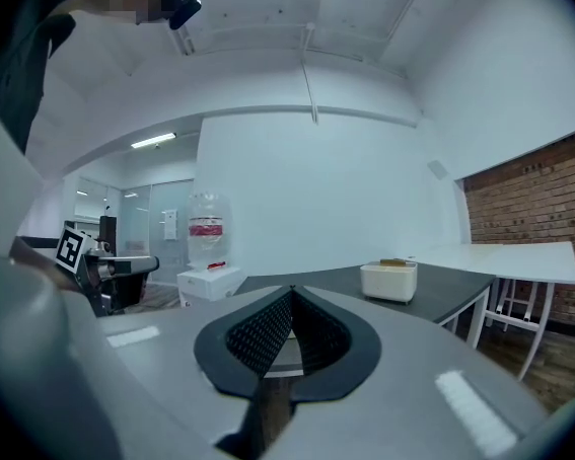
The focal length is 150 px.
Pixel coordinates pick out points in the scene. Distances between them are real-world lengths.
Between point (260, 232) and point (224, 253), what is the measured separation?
0.29m

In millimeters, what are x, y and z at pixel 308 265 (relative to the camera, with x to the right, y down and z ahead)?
(144, 248, 1045)

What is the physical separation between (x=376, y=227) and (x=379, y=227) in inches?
1.08

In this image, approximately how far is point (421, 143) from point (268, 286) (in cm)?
185.2

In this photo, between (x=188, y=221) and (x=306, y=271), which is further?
(x=306, y=271)

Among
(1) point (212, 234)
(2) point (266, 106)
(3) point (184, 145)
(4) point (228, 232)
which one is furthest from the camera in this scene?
(3) point (184, 145)

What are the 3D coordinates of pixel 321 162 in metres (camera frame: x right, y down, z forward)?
(0.253, -0.497, 1.057)

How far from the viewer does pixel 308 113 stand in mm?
1064

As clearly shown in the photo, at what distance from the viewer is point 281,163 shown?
41.45 inches

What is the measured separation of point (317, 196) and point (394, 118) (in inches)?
43.99

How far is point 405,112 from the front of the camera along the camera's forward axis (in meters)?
1.04

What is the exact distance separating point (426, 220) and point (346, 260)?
0.85m

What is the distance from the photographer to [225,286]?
0.78m

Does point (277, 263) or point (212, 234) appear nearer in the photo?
point (212, 234)

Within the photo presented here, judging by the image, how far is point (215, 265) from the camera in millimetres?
798

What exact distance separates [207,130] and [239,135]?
0.30 metres

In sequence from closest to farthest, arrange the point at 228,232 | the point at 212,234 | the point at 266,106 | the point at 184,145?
1. the point at 212,234
2. the point at 228,232
3. the point at 266,106
4. the point at 184,145

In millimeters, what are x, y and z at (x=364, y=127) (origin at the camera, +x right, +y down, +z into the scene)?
(660, -880, 1069)

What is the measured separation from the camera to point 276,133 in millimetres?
1056

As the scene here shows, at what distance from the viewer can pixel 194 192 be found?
1041 millimetres

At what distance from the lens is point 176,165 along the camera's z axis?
111.62 inches

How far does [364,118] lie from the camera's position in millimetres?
1072

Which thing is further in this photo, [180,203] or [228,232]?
[180,203]
